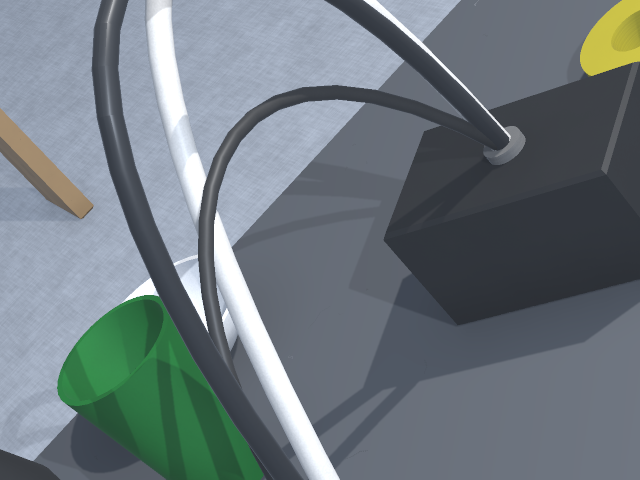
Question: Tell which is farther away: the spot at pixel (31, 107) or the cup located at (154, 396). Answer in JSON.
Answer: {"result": "spot at pixel (31, 107)"}

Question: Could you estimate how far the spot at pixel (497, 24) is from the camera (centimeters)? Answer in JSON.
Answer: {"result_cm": 120.5}

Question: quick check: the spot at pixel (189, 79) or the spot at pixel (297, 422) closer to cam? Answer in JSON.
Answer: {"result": "spot at pixel (297, 422)"}

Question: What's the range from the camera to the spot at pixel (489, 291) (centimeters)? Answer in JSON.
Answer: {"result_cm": 99.4}

